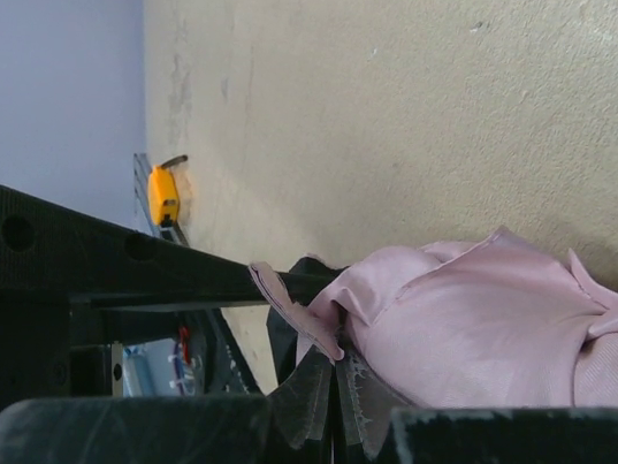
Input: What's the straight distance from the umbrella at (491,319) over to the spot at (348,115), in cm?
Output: Approximately 12.1 cm
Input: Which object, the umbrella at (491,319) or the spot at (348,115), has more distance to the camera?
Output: The spot at (348,115)
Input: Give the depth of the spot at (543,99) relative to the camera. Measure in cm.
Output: Approximately 12.1 cm
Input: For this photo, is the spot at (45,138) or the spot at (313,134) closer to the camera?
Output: The spot at (313,134)
